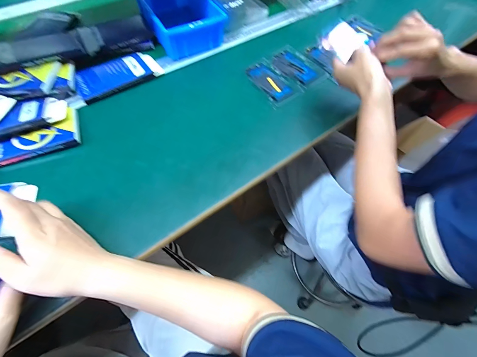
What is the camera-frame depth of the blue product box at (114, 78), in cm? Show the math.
Edges: (76, 92), (156, 62)
True size parallel to the image plane ≈ 16.3 cm
Size in the image = sqrt((156 - 76)^2 + (92 - 62)^2) = 85 px
Focal length ≈ 230 px
Depth = focal length * true size / size in the image = 230 * 16.3 / 85 = 44.1 cm
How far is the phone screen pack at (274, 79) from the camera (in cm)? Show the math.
Edges: (253, 64), (289, 97)
True size parallel to the image plane ≈ 10.0 cm
Size in the image = sqrt((289 - 253)^2 + (97 - 64)^2) = 49 px
Depth = focal length * true size / size in the image = 230 * 10.0 / 49 = 46.9 cm
